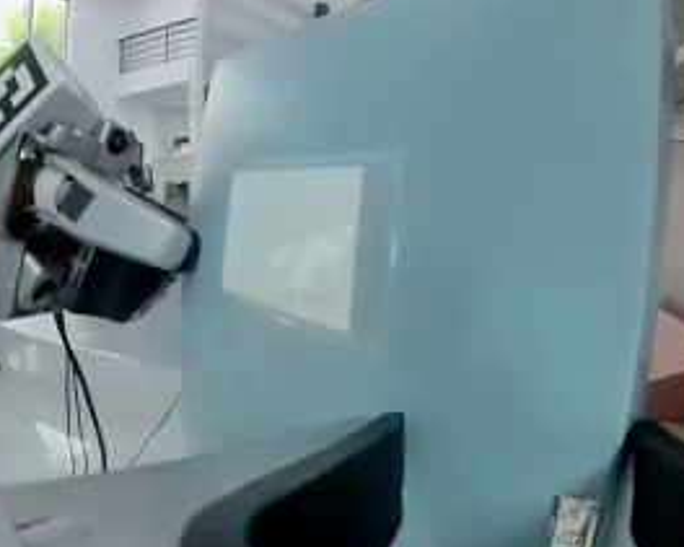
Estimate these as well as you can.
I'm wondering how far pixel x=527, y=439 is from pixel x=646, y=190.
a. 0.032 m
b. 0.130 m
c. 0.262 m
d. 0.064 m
d. 0.064 m
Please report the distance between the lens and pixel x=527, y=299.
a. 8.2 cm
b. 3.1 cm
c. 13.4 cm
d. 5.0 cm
a. 8.2 cm
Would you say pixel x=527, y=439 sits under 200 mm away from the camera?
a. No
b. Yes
b. Yes
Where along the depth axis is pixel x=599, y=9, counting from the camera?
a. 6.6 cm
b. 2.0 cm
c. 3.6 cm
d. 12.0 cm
a. 6.6 cm
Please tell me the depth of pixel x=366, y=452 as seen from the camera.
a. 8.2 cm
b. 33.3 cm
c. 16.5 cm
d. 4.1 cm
a. 8.2 cm
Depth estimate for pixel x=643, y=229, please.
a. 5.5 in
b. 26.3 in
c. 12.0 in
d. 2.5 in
d. 2.5 in
